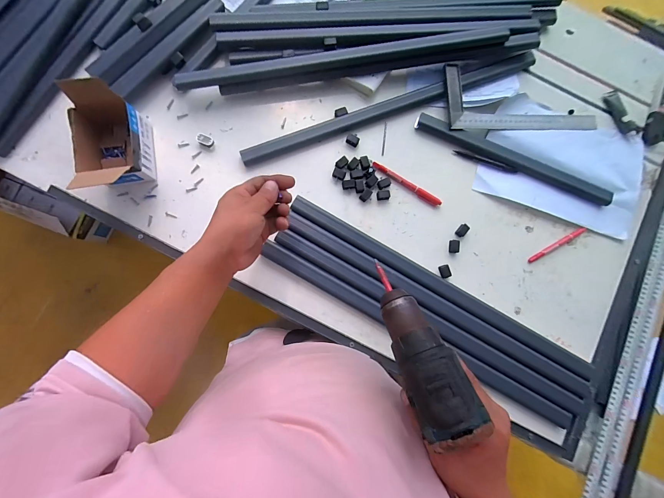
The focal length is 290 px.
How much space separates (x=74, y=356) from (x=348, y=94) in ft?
1.744

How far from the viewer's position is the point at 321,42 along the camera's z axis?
0.507m

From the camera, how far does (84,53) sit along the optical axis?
51.1cm

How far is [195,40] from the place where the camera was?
50.3 cm

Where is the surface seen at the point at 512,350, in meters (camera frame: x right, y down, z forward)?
(0.304, 0.171, 0.493)

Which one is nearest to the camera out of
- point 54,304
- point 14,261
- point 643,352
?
point 643,352

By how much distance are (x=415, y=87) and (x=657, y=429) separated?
2.676ft

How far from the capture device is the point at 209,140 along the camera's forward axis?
50.4 cm

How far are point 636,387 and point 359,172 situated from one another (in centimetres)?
64.6

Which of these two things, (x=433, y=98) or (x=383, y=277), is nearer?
(x=383, y=277)

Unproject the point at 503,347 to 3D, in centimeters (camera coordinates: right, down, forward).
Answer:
(29.1, 16.6, 49.6)

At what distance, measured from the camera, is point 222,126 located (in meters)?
0.517

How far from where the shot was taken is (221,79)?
1.613 ft

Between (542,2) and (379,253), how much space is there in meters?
0.550

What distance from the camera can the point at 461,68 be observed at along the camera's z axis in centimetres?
53.3

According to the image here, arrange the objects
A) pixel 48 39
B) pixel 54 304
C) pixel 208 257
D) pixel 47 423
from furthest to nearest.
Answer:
pixel 54 304 → pixel 48 39 → pixel 208 257 → pixel 47 423

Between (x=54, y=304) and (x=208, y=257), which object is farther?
(x=54, y=304)

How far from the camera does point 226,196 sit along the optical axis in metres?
0.355

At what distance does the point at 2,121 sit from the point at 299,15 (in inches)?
20.78

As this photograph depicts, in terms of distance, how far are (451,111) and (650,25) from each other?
197.7 cm

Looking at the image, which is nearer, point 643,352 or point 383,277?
point 383,277

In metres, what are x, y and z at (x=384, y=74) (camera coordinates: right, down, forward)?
(0.094, -0.311, 0.524)

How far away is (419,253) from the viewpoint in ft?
1.694
